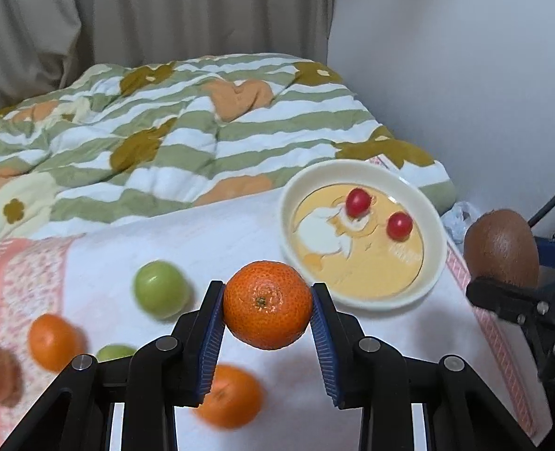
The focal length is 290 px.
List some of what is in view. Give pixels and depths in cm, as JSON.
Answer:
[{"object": "orange mandarin", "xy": [267, 305], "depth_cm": 9.8}, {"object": "cream plate", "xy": [435, 258], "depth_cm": 28.8}, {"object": "striped flowered quilt", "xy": [159, 132], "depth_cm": 69.7}, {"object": "kiwi", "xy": [501, 247], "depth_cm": 11.8}]

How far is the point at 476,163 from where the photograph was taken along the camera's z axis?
2.148 ft

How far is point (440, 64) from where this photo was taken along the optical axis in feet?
2.143

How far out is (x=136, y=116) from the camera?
74.4 cm

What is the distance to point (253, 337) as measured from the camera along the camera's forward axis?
10.0 centimetres

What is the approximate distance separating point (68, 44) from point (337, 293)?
4.120 feet

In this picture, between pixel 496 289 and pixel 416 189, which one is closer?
pixel 496 289

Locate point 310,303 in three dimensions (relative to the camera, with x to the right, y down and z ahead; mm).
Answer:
(12, 29, 107)

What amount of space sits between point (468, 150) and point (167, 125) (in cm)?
85.4

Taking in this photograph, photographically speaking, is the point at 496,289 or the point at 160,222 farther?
the point at 160,222

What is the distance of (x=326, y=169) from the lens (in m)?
0.356

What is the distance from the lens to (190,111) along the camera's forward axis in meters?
0.702

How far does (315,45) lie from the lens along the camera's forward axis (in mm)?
1181

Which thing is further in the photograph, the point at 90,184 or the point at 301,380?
the point at 90,184

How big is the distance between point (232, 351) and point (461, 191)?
2.626 ft

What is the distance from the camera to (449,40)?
1.898 feet

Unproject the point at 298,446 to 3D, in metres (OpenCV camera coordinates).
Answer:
(0.020, 0.189, 0.193)
